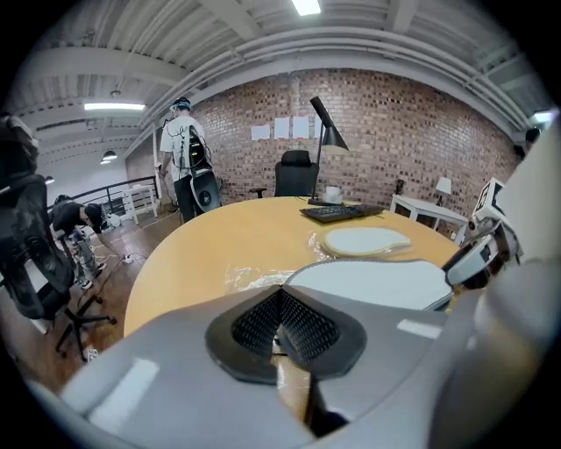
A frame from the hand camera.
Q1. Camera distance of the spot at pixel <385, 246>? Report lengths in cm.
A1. 24 cm.

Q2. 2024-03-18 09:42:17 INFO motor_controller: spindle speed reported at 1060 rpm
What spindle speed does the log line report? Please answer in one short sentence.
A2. The reported spindle speed is 1060 rpm.

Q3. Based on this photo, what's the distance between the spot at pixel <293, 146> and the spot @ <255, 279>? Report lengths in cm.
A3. 186 cm.

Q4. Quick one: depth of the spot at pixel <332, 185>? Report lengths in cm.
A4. 165 cm.

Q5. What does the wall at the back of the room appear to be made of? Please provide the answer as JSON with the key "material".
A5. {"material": "brick"}

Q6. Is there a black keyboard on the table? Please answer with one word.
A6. Yes

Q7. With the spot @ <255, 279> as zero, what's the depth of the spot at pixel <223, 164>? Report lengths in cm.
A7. 195 cm.

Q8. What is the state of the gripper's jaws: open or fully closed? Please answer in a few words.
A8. They are open.

